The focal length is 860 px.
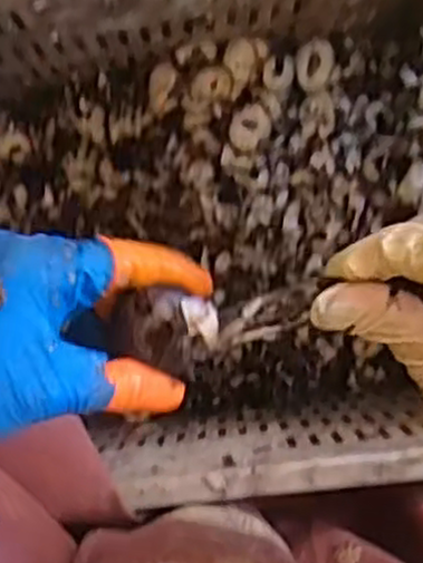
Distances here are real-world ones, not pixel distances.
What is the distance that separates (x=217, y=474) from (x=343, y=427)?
4.55 inches

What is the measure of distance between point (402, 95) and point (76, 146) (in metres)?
0.262

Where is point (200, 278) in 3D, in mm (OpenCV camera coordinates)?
(-5, -1, 366)

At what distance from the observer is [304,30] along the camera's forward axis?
2.130ft

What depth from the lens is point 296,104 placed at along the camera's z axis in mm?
671

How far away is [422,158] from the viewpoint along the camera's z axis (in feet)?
2.350

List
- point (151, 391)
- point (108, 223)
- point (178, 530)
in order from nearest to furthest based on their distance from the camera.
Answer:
point (151, 391)
point (178, 530)
point (108, 223)

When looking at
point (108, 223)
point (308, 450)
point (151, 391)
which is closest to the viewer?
point (151, 391)

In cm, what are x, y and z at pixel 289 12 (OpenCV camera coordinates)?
(5.0, -17.5, 60.3)

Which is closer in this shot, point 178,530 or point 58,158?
point 178,530

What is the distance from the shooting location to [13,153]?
72.8 centimetres

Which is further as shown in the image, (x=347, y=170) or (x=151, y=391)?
(x=347, y=170)

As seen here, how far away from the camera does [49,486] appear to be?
479 millimetres

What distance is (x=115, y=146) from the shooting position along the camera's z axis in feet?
2.224

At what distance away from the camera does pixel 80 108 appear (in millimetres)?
690

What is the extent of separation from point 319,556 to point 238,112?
0.326 meters

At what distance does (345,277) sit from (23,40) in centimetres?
32.2

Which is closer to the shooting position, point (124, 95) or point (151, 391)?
point (151, 391)

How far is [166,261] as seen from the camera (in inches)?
13.85

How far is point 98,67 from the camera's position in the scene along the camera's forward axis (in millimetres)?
666

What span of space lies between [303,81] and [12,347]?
0.429 metres

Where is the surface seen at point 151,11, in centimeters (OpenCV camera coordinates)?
(-3.8, -16.1, 54.8)

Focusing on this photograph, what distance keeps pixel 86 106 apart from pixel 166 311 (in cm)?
38.0
